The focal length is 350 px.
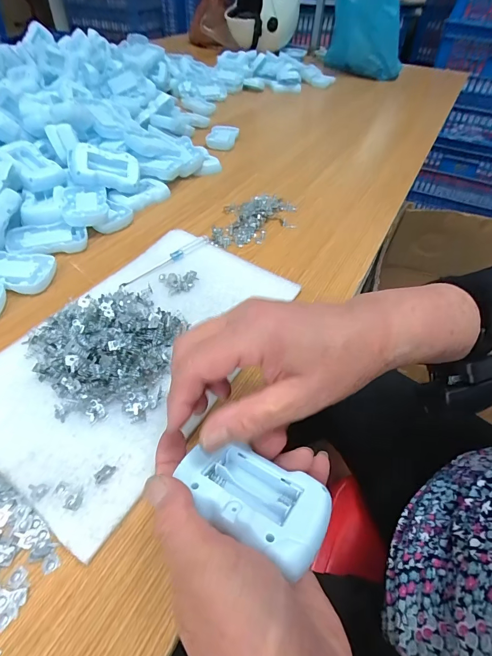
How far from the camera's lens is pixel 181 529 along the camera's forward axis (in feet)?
0.531

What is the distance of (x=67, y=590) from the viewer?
8.16 inches

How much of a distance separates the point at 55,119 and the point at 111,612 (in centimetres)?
57.0

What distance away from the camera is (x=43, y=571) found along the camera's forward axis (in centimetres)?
21.2

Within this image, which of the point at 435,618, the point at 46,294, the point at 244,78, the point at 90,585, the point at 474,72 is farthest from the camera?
the point at 474,72

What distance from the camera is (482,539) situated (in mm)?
237

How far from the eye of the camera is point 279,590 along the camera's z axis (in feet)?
0.494

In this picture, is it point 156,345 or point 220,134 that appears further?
point 220,134

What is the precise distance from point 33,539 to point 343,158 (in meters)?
0.778

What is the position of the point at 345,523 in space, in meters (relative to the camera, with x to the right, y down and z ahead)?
(0.134, 0.263, 0.474)

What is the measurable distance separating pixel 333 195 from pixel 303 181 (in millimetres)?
57

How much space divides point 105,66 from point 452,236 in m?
1.025

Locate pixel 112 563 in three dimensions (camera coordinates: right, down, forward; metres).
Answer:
(-0.083, 0.145, 0.218)

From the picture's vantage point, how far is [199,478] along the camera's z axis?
196 millimetres

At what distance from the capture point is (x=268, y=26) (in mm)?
1027

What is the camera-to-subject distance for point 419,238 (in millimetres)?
1093

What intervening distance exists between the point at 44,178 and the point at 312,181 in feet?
1.332

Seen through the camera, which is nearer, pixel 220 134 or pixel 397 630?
pixel 397 630

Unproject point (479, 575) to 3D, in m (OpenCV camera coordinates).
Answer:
(0.150, 0.159, 0.226)

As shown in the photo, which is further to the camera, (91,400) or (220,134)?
(220,134)

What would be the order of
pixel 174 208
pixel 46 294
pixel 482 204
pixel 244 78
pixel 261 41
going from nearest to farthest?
pixel 46 294
pixel 174 208
pixel 244 78
pixel 261 41
pixel 482 204

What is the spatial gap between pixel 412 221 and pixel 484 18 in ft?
3.247

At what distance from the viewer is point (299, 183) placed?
1.919 feet
